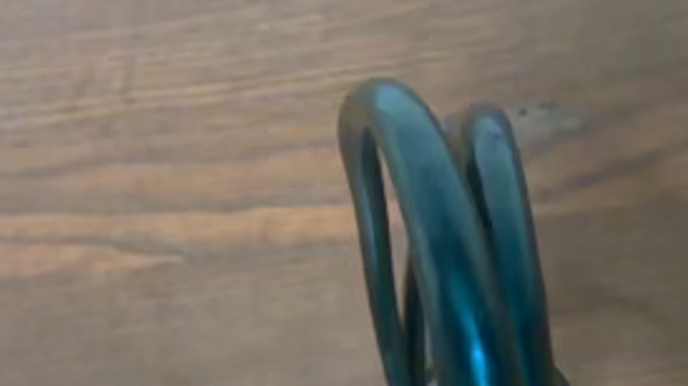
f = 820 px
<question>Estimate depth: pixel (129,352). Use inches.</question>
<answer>14.4 in</answer>
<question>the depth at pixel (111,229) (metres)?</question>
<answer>0.394 m</answer>
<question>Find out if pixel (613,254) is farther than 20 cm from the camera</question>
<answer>yes</answer>
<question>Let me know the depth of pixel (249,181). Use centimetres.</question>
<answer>38.9 cm</answer>
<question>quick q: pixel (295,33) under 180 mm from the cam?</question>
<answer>no</answer>
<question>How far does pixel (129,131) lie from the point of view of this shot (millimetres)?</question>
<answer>415 mm</answer>
